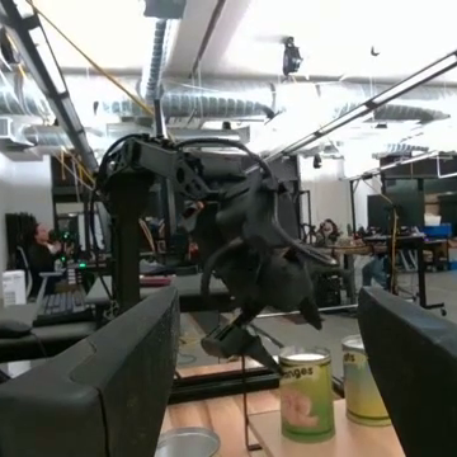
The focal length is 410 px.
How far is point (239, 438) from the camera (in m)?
0.594
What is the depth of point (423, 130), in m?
5.217
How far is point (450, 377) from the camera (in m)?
0.069
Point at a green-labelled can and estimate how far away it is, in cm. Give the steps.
Position in the image: (307, 399)
Endpoints: (280, 395), (332, 393)
Apparent size = √((332 − 280)² + (395 − 393)²) = 52 px
Physical size ≈ 6.4 cm
Depth = focal length × physical size ÷ apparent size = 410 × 6.4 ÷ 52 = 50.5 cm
